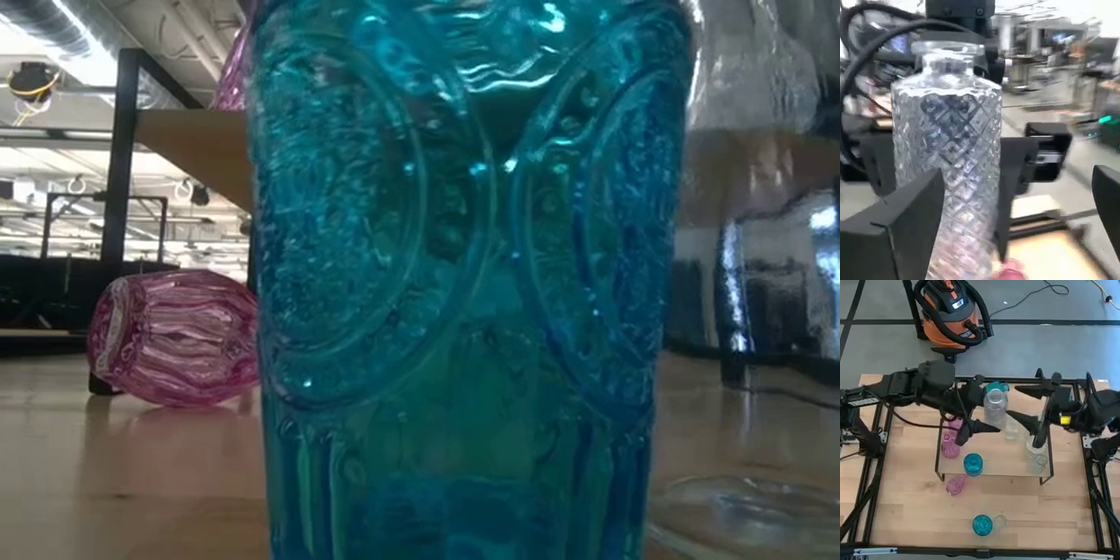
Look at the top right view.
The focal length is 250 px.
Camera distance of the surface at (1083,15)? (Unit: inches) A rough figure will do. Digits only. 163
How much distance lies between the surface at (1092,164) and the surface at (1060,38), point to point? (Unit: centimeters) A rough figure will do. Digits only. 257
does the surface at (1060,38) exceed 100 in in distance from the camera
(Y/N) Y
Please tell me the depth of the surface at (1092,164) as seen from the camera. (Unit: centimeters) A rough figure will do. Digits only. 305
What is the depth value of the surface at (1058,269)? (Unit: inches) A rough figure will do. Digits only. 26
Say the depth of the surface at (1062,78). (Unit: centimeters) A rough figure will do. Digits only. 461
